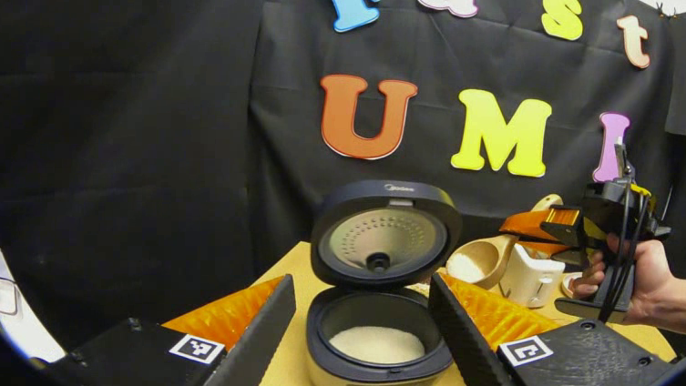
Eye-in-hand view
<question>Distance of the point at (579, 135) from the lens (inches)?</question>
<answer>29 in</answer>
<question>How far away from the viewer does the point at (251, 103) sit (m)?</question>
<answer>0.91 m</answer>
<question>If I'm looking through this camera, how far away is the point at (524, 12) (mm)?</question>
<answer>667 mm</answer>
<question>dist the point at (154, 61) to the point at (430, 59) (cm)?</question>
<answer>83 cm</answer>
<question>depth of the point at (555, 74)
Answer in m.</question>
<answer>0.71 m</answer>
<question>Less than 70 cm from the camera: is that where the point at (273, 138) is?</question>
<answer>nope</answer>
